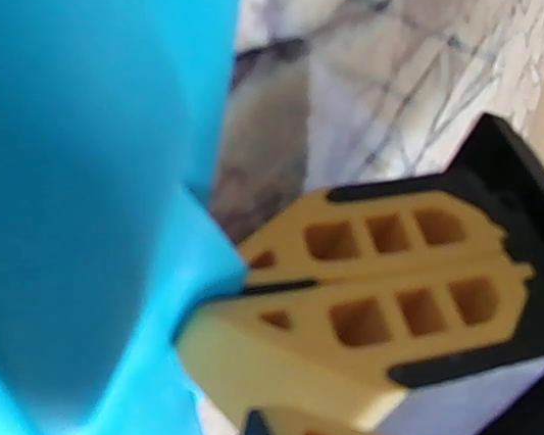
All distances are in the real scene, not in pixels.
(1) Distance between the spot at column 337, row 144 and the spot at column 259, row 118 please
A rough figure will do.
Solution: 5 cm.
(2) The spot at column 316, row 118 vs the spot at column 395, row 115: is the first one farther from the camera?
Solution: No.
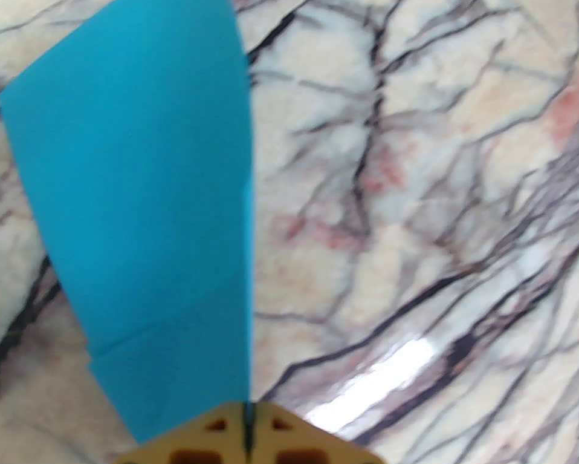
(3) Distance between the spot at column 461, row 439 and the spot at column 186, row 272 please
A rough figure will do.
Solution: 14 cm.
